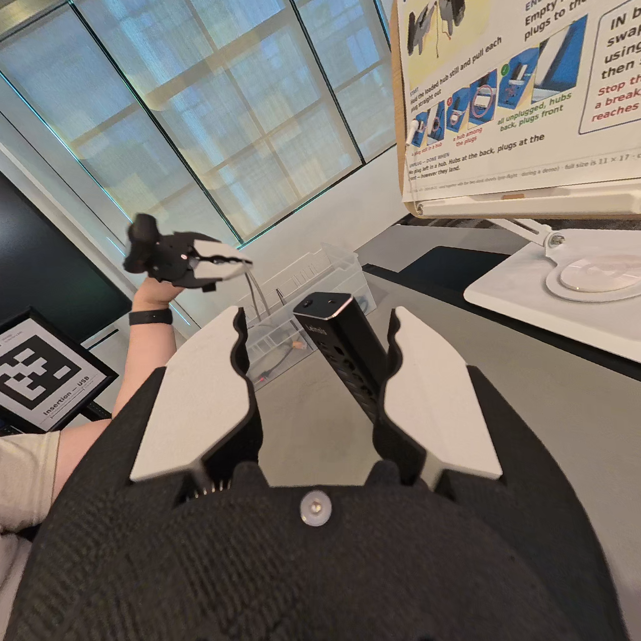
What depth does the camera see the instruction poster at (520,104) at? Approximately 188 millimeters.
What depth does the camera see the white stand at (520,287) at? Approximately 320 millimeters.
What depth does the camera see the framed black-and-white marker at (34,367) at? Approximately 756 millimeters.
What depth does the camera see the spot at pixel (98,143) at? Approximately 2239 millimeters.
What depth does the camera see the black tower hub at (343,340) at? Approximately 161 millimeters.
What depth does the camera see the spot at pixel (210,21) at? Approximately 2198 millimeters.
